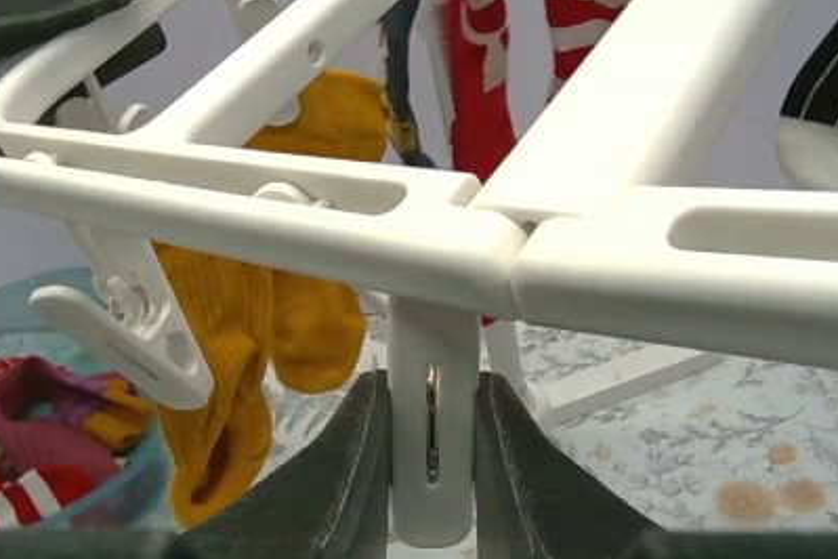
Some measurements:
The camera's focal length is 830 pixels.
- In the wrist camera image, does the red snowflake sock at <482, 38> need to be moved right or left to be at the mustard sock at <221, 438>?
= left
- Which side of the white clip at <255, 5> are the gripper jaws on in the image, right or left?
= right
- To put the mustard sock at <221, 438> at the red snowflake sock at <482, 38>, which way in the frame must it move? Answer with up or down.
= up
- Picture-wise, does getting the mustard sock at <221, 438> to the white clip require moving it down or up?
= up
